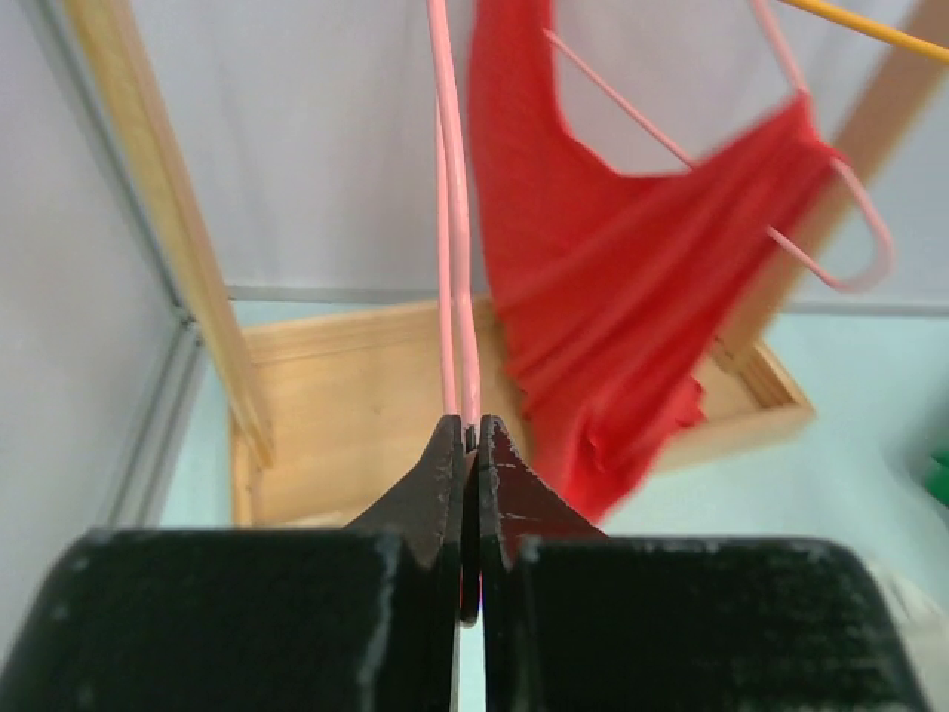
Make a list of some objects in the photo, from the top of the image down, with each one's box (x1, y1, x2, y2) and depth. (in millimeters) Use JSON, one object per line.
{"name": "red cloth", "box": [469, 0, 835, 519], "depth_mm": 401}
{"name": "wooden clothes rack", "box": [64, 0, 949, 524], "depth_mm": 593}

